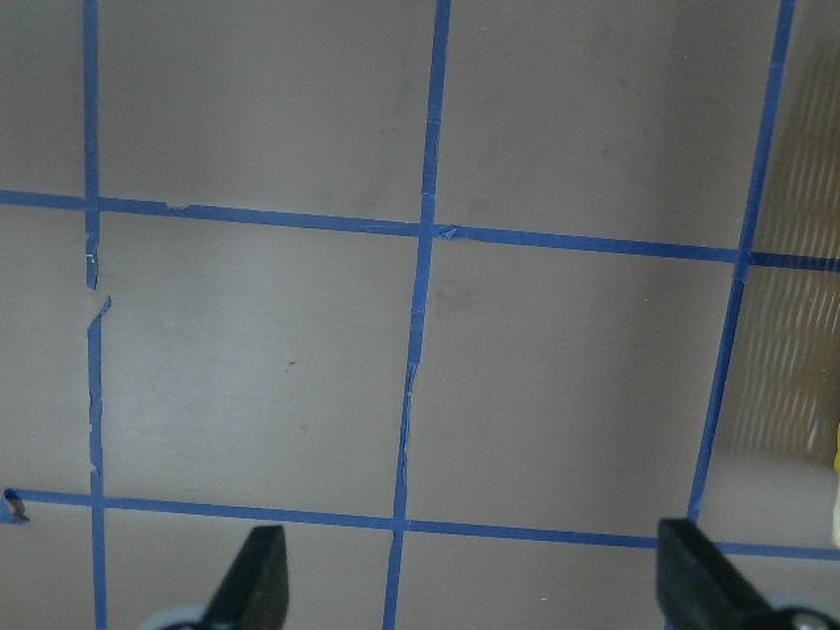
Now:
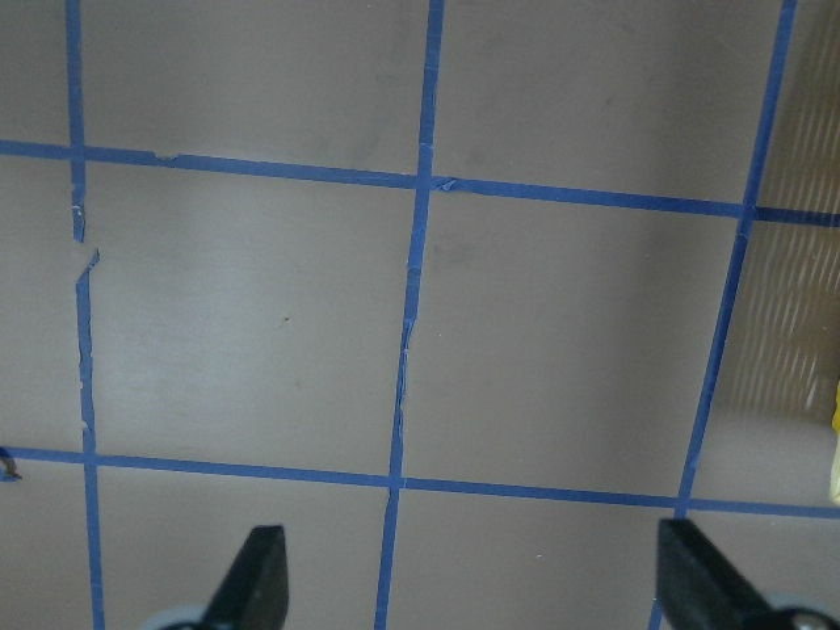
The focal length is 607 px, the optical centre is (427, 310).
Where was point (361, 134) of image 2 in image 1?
[366, 185]
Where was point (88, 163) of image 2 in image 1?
[102, 213]
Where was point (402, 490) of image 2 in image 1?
[406, 532]
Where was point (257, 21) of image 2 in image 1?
[267, 79]
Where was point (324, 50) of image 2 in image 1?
[331, 105]
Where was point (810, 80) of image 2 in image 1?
[801, 131]
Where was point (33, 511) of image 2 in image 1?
[40, 553]
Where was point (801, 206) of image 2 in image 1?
[796, 251]
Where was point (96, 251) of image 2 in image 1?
[108, 297]
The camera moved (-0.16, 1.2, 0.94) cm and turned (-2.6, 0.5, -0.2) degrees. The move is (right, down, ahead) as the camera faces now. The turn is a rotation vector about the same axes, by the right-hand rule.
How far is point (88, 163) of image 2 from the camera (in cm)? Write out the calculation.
In image 1: (102, 213)
Lens distortion: small
With the camera's turn undone = (102, 213) rotated by (2.6, -0.5, 0.2) degrees = (93, 183)
Shift in y = 183 - 163 = 20 px
Pixels from centre = 183 - 310 = -127 px
Depth = (focal length × move down - pixels from centre × move ahead) / shift = (607 × 1.2 - (-127) × 0.94) / 20 = (728.4 - (-119.38)) / 20 = 847.78 / 20 = 42.4 cm
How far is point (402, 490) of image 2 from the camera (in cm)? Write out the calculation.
In image 1: (406, 532)
Lens distortion: small
With the camera's turn undone = (406, 532) rotated by (2.6, -0.5, 0.2) degrees = (400, 501)
Shift in y = 501 - 490 = 11 px
Pixels from centre = 501 - 310 = 191 px
Depth = (focal length × move down - pixels from centre × move ahead) / shift = (607 × 1.2 - 191 × 0.94) / 11 = (728.4 - 179.54) / 11 = 548.86 / 11 = 49.9 cm
